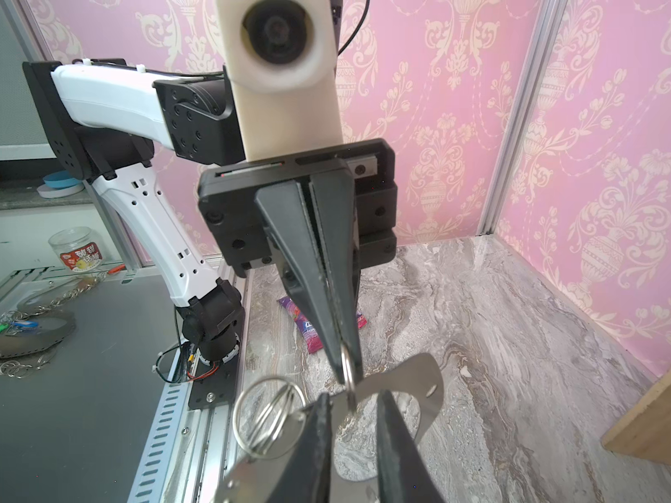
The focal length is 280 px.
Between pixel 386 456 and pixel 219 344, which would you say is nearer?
pixel 386 456

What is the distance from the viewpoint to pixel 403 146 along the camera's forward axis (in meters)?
0.72

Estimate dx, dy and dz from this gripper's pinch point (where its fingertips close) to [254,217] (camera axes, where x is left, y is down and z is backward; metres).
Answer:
(0.045, -0.064, -0.047)

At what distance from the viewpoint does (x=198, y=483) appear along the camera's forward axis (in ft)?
1.30

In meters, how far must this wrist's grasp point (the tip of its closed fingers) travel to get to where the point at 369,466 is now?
0.38

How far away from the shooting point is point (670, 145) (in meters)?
0.43

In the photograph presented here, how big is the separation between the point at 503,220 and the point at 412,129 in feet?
1.32

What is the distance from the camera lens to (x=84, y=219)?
0.75 meters

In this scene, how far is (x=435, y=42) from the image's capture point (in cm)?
60.8

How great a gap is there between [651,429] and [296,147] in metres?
0.55

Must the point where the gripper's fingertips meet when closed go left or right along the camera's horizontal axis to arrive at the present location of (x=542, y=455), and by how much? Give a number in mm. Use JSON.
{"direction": "right", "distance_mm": 293}

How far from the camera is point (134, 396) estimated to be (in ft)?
1.63

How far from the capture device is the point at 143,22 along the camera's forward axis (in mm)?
532

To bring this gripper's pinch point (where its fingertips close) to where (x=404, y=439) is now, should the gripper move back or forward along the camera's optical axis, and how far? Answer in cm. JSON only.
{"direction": "back", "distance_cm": 2.4}

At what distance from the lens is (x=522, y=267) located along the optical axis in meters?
0.72

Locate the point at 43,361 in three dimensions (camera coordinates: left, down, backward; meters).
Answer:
(0.525, 0.186, -0.553)

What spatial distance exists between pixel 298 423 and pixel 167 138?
318 millimetres

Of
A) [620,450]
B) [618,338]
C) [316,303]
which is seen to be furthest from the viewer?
[618,338]

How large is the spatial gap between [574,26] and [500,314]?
60.2cm

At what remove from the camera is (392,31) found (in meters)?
0.59

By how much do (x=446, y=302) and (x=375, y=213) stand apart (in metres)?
0.54

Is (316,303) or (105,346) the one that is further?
(105,346)

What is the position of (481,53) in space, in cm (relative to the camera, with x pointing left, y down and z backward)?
(-34.5, -43.5, -63.2)

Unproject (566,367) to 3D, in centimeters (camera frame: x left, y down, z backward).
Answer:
(-42.6, 20.0, -49.6)

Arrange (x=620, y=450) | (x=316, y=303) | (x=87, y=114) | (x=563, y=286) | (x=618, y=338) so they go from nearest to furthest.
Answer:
(x=316, y=303) < (x=87, y=114) < (x=620, y=450) < (x=618, y=338) < (x=563, y=286)

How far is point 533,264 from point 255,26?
2.873 ft

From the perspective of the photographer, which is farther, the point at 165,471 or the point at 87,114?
the point at 165,471
